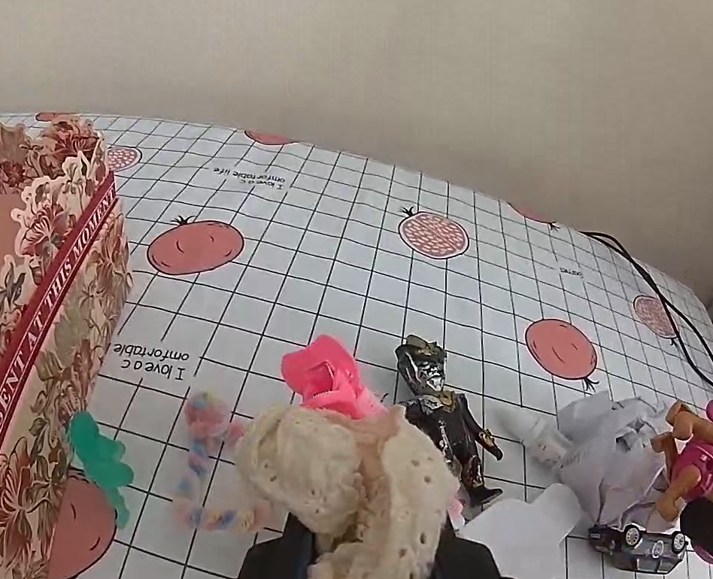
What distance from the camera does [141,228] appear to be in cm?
33.6

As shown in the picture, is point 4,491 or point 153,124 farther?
point 153,124

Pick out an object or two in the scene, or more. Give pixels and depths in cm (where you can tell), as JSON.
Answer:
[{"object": "green clip", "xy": [101, 461], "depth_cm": 16.8}, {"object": "dark figurine", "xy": [444, 418], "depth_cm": 23.4}, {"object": "pastel braided hair tie", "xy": [204, 463]}, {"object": "pink hair clip", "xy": [332, 377]}, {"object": "cream lace scrunchie", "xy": [356, 510]}]

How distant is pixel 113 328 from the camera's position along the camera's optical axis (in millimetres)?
262

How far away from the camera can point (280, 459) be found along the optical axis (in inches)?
3.63

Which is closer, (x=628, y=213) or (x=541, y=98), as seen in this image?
(x=541, y=98)

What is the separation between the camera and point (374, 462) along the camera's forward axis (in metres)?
0.09

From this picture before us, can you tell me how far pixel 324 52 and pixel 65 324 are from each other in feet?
1.36

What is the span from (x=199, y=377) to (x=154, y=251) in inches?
4.77

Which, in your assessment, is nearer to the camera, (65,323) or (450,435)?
(65,323)

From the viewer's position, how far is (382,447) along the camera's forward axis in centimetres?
9.5

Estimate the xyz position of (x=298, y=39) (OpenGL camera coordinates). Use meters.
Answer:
(-0.064, 0.287, -0.466)

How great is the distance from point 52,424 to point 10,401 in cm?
4.1

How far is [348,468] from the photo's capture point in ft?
0.30

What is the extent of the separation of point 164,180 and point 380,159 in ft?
0.86

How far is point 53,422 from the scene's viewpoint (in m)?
0.17

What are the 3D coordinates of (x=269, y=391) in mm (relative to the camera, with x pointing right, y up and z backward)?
(-50, -57, -256)

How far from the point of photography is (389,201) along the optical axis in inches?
17.00
